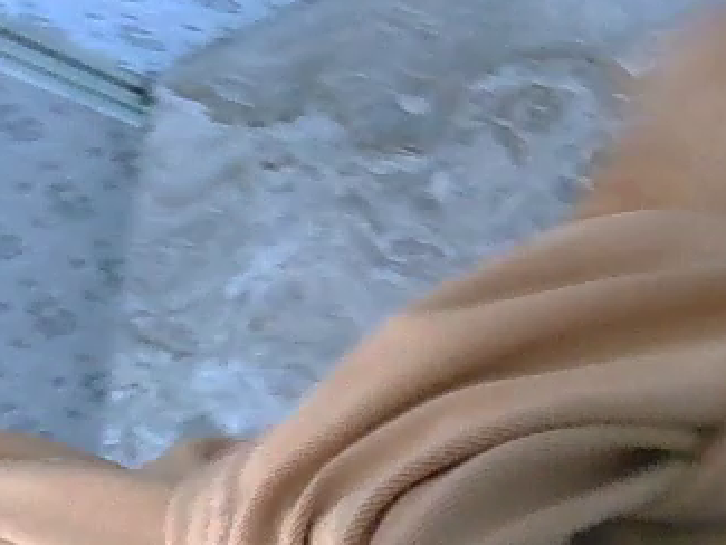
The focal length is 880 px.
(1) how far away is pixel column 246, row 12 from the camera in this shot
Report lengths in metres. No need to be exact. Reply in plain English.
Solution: Pixel column 246, row 12 has a depth from the camera of 0.75 metres.
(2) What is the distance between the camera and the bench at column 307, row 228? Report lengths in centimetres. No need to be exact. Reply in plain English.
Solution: The camera sees the bench at column 307, row 228 at a depth of 64 centimetres.
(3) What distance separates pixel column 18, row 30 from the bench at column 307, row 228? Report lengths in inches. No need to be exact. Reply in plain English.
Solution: distance from pixel column 18, row 30 to the bench at column 307, row 228 is roughly 15 inches
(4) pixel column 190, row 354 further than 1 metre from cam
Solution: no
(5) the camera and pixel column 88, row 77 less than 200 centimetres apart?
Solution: yes
